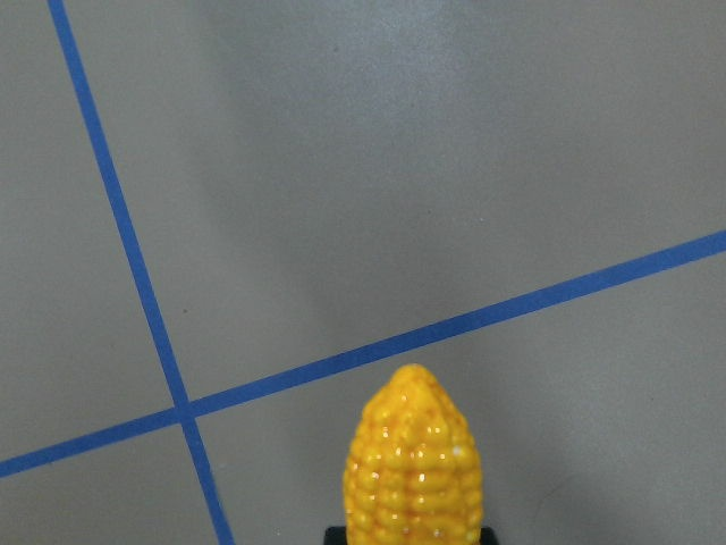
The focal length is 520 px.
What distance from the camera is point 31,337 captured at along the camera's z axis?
0.333 meters

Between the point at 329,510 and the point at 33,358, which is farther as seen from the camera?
the point at 33,358

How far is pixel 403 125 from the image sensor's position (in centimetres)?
28.7

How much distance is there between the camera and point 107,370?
0.325 m

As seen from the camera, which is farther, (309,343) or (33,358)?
(33,358)

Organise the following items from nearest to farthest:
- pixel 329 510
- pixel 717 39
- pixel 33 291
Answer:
pixel 717 39
pixel 329 510
pixel 33 291

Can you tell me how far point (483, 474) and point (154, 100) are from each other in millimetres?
287

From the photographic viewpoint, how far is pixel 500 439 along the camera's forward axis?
0.286m

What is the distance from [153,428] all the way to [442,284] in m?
0.197

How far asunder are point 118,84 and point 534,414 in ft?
1.011

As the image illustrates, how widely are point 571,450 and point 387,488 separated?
16.6cm

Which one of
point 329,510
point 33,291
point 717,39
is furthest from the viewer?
point 33,291

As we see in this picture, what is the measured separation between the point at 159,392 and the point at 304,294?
0.363 feet

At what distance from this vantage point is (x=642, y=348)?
27.2 cm

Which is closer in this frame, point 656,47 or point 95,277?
point 656,47

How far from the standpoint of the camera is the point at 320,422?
30.3cm

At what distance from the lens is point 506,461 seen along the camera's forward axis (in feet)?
0.938

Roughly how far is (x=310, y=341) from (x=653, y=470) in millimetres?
196

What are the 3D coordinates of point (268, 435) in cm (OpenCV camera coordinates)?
(-5.6, 9.7, 30.9)

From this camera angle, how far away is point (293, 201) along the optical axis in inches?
11.79

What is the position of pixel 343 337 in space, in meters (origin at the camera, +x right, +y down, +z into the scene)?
(-0.011, 0.038, 0.298)

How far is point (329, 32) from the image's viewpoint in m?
0.291

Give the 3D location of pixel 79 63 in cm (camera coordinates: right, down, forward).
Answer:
(-17.4, -12.7, 32.0)
